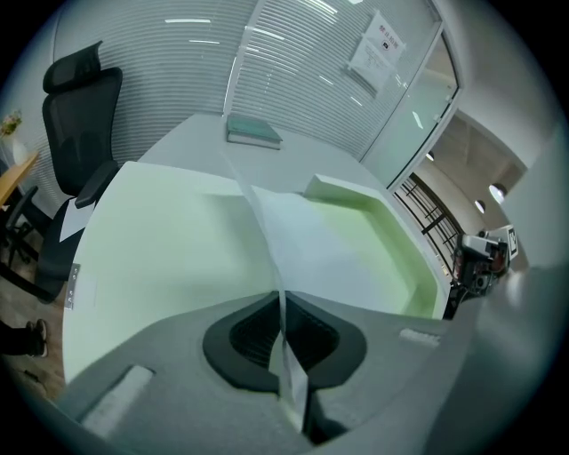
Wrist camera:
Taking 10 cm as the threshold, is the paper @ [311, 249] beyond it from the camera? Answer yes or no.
Yes.
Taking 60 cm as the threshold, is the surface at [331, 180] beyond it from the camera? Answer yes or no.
No.
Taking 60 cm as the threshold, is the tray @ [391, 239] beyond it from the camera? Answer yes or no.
No.
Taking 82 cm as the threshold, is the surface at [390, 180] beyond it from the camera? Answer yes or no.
Yes.
